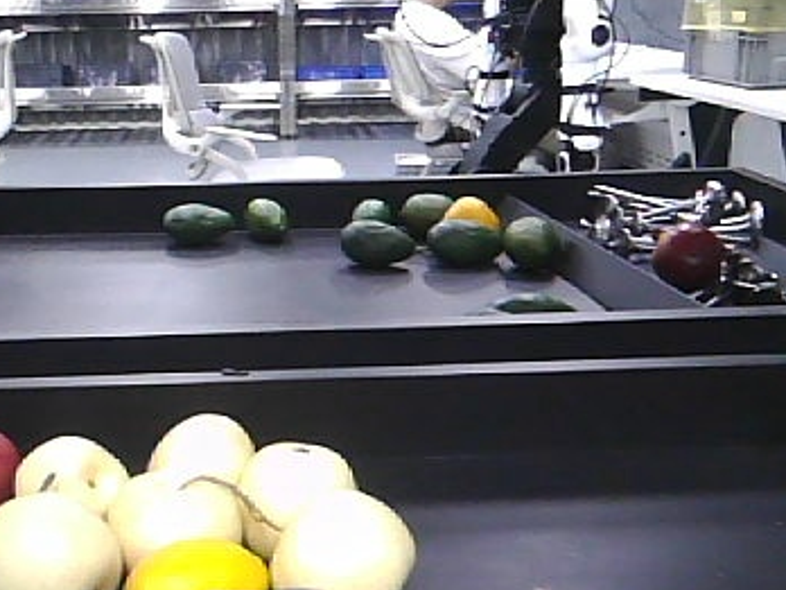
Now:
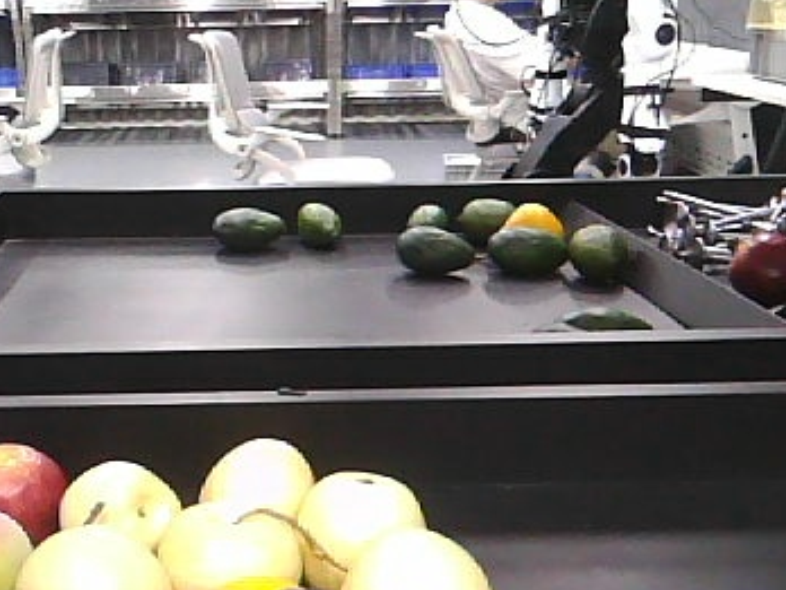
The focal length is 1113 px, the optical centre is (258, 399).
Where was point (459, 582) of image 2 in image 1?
[386, 538]
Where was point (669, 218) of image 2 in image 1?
[600, 210]
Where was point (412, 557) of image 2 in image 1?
[342, 517]
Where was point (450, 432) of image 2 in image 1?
[384, 408]
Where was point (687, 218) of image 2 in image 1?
[616, 210]
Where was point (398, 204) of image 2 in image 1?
[343, 199]
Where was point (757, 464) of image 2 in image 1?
[669, 434]
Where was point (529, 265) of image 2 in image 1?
[467, 256]
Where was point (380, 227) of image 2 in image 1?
[326, 221]
